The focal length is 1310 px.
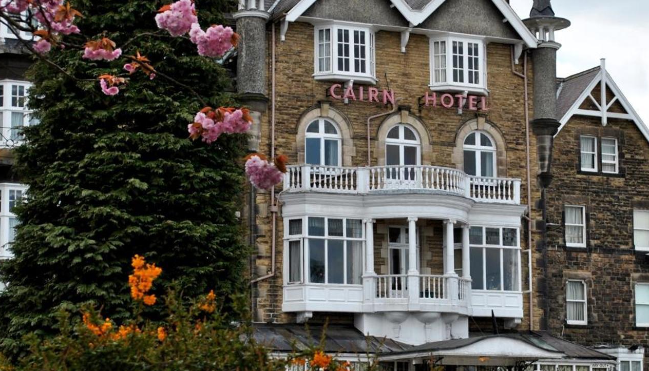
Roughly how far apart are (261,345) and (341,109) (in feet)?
89.9

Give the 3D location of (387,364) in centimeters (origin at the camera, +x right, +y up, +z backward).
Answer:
(174, -490, -3588)

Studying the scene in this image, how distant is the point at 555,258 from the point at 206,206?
1511cm

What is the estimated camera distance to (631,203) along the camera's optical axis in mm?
42510

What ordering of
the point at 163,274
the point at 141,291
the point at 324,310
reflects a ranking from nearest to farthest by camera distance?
the point at 141,291 < the point at 163,274 < the point at 324,310

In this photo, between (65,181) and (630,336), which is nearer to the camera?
(65,181)

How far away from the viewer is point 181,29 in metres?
12.0

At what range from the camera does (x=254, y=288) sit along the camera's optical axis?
3638cm

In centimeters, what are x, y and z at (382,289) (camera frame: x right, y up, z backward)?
(163, -294, -3686)

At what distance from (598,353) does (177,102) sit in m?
14.7

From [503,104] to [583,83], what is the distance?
13.4 feet

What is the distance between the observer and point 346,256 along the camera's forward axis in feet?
122

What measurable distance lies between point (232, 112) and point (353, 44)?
25.9m

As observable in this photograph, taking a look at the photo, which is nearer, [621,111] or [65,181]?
[65,181]

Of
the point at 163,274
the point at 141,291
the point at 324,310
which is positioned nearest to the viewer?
the point at 141,291

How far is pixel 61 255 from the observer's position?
93.5ft

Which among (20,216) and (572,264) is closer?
(20,216)

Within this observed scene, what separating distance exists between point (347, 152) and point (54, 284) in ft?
39.4

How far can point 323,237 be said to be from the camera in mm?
36813

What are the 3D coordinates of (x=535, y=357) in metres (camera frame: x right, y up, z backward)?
(5.43, -4.42, -33.52)

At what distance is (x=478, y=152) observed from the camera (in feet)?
131

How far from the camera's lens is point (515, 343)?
33.4m

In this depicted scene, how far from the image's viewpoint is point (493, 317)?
124 feet
